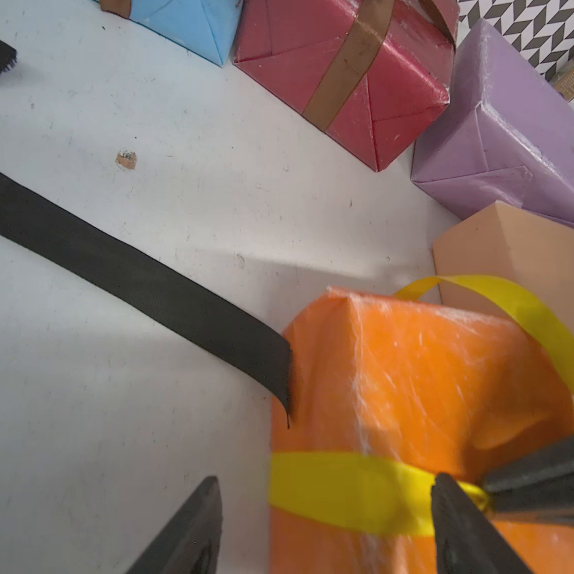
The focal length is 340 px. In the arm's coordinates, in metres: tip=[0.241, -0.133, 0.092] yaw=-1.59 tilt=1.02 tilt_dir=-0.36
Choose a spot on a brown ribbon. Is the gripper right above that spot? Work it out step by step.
Brown ribbon: pixel (352, 61)
Going straight down, the gripper lands at: (222, 472)
Offset right in the picture: about 0.041 m
Offset up in the picture: about 0.218 m
Picture right, in the arm's axes = (cos(yaw), sin(yaw)) = (cos(-1.59), sin(-1.59)) = (-0.019, -1.000)
Picture up, in the arm's axes = (-sin(yaw), cos(yaw)) = (1.000, -0.019)
Move = offset right * picture right + offset up * picture up = 0.041 * (-0.019, -1.000) + 0.218 * (1.000, -0.019) = (0.217, -0.045) m
New position = tip + move = (0.241, -0.133) + (0.217, -0.045) = (0.458, -0.178) m
Distance to move = sqrt(0.217^2 + (-0.045)^2) = 0.222 m
Lined up (within 0.02 m)? 0.222 >= 0.02, so no
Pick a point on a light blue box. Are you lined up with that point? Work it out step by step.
Light blue box: pixel (184, 0)
Going straight down, the gripper lands at: (222, 472)
Offset right in the picture: about -0.060 m
Offset up in the picture: about 0.234 m
Picture right, in the arm's axes = (cos(yaw), sin(yaw)) = (cos(-1.59), sin(-1.59)) = (-0.019, -1.000)
Picture up, in the arm's axes = (-sin(yaw), cos(yaw)) = (1.000, -0.019)
Move = offset right * picture right + offset up * picture up = -0.060 * (-0.019, -1.000) + 0.234 * (1.000, -0.019) = (0.235, 0.056) m
New position = tip + move = (0.241, -0.133) + (0.235, 0.056) = (0.476, -0.077) m
Distance to move = sqrt(0.235^2 + 0.056^2) = 0.242 m
Lined up (within 0.02 m)? 0.242 >= 0.02, so no
